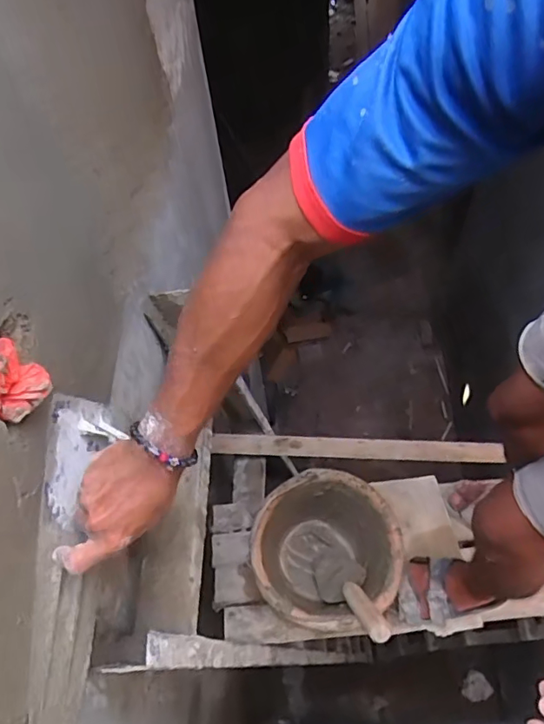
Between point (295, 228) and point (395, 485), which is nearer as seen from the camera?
point (295, 228)

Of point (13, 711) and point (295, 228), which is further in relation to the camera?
point (13, 711)

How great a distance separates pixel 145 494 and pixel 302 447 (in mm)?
749

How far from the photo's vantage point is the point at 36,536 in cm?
46.8

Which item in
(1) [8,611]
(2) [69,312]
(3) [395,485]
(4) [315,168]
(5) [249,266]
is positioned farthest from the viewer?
(3) [395,485]

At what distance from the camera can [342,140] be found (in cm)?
32.7

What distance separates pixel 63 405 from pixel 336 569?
68.2 cm

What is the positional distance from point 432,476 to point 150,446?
845 mm

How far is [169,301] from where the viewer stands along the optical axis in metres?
0.838

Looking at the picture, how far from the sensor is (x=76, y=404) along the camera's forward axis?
533 millimetres

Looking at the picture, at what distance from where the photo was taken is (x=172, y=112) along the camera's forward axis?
102.6 cm

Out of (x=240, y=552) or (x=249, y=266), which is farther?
(x=240, y=552)

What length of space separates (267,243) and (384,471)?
886 mm

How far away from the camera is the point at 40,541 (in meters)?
0.480

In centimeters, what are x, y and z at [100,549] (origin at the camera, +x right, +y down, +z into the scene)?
(-15.3, 16.7, 46.7)

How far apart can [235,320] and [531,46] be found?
0.251 meters

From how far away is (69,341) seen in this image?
1.889 ft

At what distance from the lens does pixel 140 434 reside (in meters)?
0.470

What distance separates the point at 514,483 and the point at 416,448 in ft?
2.076

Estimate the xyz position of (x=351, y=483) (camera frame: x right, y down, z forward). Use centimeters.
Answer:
(14.5, 22.1, 95.5)

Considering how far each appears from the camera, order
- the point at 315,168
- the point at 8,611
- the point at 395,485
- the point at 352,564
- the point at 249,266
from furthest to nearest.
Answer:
the point at 395,485 → the point at 352,564 → the point at 8,611 → the point at 249,266 → the point at 315,168

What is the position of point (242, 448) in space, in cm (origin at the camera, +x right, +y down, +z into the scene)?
(-6.8, 19.5, 118.6)

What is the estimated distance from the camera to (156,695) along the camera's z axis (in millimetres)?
850
